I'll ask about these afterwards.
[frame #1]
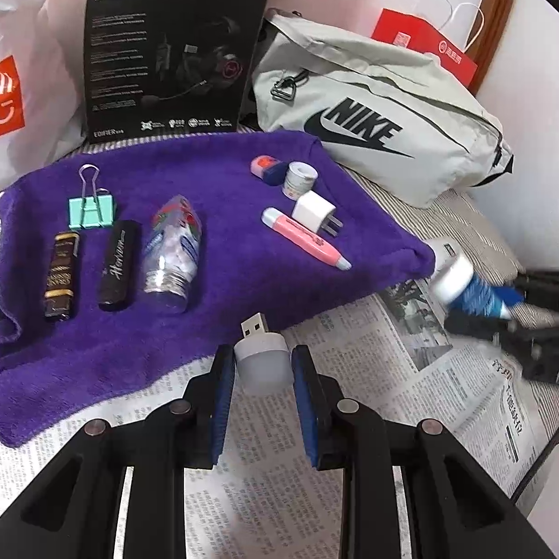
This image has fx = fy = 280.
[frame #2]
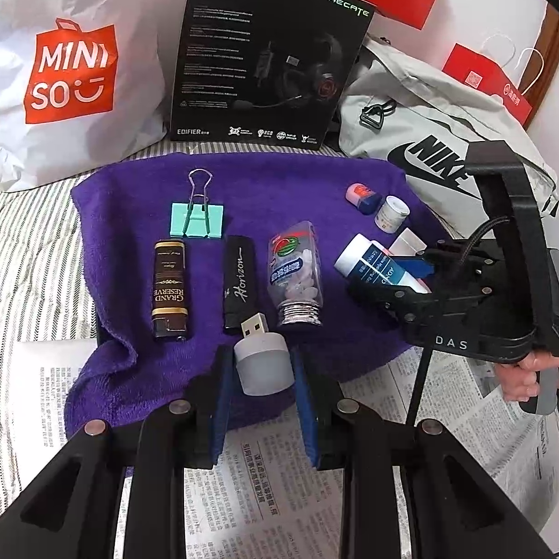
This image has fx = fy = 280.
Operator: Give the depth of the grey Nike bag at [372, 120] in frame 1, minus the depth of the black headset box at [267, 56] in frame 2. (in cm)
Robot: 5.3cm.
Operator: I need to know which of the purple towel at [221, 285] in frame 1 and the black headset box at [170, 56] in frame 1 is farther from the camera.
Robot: The black headset box.
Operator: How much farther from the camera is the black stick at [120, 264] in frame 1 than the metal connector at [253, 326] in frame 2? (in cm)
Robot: 4.7cm.
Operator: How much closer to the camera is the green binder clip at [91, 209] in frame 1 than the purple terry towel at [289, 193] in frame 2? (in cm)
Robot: 7.8cm.
